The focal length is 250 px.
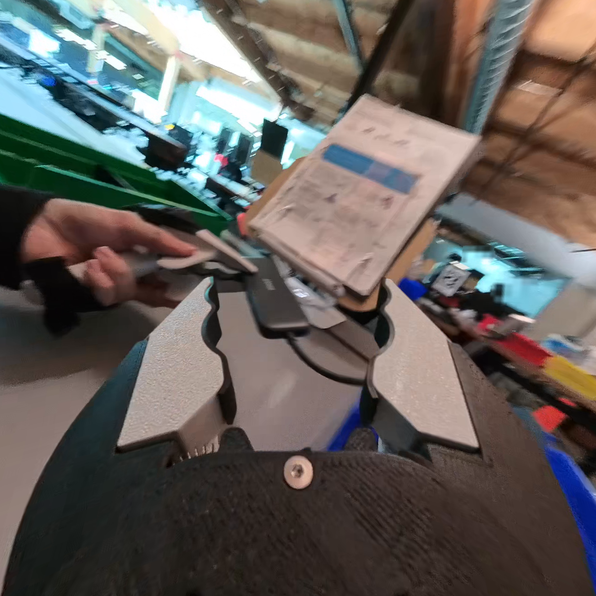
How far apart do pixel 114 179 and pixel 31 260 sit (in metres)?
0.320

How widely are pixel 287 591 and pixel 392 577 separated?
0.63 inches

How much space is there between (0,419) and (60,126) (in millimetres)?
1111

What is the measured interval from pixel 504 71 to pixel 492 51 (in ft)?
1.021

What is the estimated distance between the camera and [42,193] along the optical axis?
0.640ft

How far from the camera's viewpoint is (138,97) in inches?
191.09

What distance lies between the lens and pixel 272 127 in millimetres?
1865

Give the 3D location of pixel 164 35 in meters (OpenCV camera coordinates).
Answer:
(-2.596, -5.080, 4.846)

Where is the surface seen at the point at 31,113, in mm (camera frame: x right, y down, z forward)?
(-832, -576, 780)

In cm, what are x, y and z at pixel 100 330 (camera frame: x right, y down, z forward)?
(-19.6, 3.2, 24.8)

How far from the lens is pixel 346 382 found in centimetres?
20.7

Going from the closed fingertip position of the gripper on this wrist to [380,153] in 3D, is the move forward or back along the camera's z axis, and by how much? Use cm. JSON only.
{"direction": "forward", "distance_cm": 38.0}

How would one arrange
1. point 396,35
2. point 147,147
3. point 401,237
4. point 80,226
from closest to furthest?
point 80,226 < point 401,237 < point 396,35 < point 147,147

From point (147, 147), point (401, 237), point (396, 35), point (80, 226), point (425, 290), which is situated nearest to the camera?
point (80, 226)

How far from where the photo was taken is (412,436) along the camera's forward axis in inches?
2.42

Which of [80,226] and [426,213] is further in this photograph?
[426,213]

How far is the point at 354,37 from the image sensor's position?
10.882 feet

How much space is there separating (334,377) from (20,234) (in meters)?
0.254

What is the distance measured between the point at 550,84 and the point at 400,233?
452.2cm

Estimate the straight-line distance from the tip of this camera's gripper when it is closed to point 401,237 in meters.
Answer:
0.378

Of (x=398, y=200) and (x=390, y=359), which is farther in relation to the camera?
(x=398, y=200)

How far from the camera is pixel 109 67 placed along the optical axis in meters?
4.630

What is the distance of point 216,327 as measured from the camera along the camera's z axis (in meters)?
0.106

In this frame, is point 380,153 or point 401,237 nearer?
point 401,237

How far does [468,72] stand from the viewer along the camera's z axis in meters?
2.712

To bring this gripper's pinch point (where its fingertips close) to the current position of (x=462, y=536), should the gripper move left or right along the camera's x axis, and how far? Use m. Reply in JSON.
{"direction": "right", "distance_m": 0.028}

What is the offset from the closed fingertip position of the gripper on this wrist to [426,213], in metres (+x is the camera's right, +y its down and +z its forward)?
(0.241, -0.144, 0.316)
